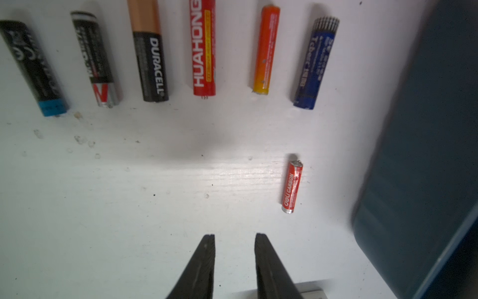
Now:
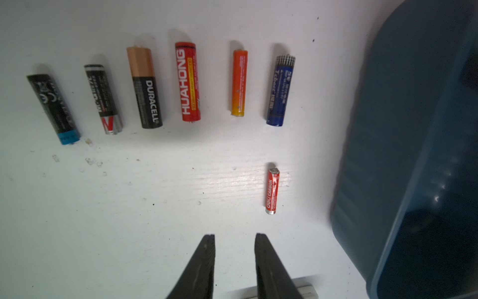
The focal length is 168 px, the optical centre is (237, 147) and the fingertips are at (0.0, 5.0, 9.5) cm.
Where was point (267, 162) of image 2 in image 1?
[288, 153]
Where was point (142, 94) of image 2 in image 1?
[145, 55]
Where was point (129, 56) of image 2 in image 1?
[129, 3]
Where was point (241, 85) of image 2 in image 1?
[269, 53]
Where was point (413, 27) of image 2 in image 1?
out of view
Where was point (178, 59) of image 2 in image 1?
[192, 12]
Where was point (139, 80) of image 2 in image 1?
[141, 36]
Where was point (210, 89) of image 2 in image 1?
[228, 58]
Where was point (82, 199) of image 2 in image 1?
[71, 184]
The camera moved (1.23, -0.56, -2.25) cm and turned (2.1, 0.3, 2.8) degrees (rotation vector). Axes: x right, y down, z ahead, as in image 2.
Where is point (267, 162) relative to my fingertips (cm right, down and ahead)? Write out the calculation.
Same point in image 1: (288, 153)
Lens distortion: small
With the camera's turn undone = (288, 153) rotated by (-2.1, -0.3, -2.8) degrees = (288, 157)
Parallax in x = 288 - 267 = 21 px
Pixels from centre = 288 - 237 = 51 px
Depth = (focal length * move right - pixels from centre * move ahead) / parallax = (168 * 1.23 - 51 * (-2.25)) / 21 = (206.64 - (-114.75)) / 21 = 321.39 / 21 = 15.3 cm
Right of the camera ~ 2.8 cm
Down from the camera ~ 1.2 cm
From the fingertips = (right, down, depth) - fingertips = (2.8, 1.2, 15.3) - (0.0, 5.0, 9.5) = (2.8, -3.8, 5.8) cm
Between the fingers? no
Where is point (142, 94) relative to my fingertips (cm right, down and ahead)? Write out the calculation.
Same point in image 1: (145, 55)
Lens distortion: small
With the camera's turn undone = (145, 55) rotated by (-2.1, -0.3, -2.8) degrees = (141, 67)
Parallax in y = 67 - 94 = -27 px
Pixels from centre = 67 - 147 = -80 px
Depth = (focal length * move down - pixels from centre * move ahead) / parallax = (168 * (-0.56) - (-80) * (-2.25)) / (-27) = (-94.08 - 180) / (-27) = -274.08 / (-27) = 10.2 cm
Right of the camera ~ -5.8 cm
Down from the camera ~ -3.0 cm
From the fingertips = (right, down, depth) - fingertips = (-5.8, -3.0, 10.2) - (0.0, 5.0, 9.5) = (-5.8, -8.0, 0.7) cm
Between the fingers? no
